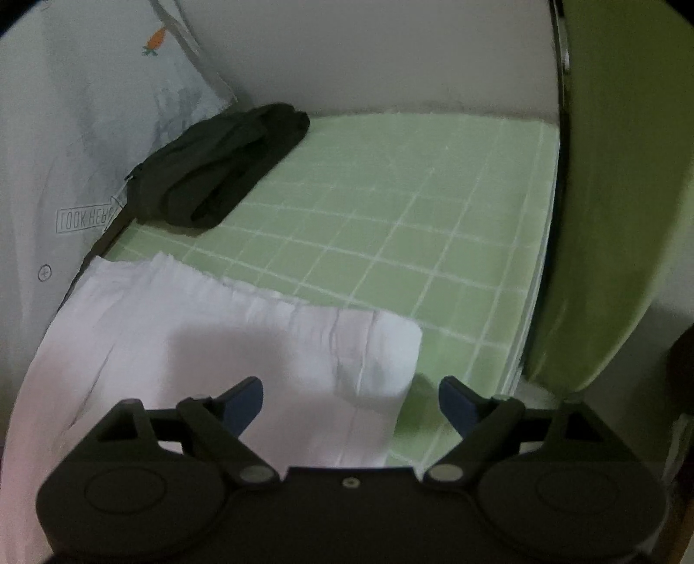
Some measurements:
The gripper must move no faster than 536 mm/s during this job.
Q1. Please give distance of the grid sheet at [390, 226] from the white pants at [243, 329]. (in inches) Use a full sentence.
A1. The estimated distance from the white pants at [243, 329] to the grid sheet at [390, 226] is 5.4 inches.

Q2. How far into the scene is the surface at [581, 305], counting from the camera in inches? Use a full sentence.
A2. The camera's distance to the surface at [581, 305] comes out to 16.9 inches.

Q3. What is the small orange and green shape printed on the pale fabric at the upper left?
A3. It is a picture of a carrot.

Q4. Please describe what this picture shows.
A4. A white garment with a gathered waistband and a dark folded cloth lie on a green surface with white grid lines, with black gripper parts at the bottom of the view.

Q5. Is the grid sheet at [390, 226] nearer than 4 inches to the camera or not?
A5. no

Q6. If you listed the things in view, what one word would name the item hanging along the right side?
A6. Curtain

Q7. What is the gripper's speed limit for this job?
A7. 536 mm/s

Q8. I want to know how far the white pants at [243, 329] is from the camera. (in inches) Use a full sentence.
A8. In this image, the depth of the white pants at [243, 329] is roughly 9.1 inches.

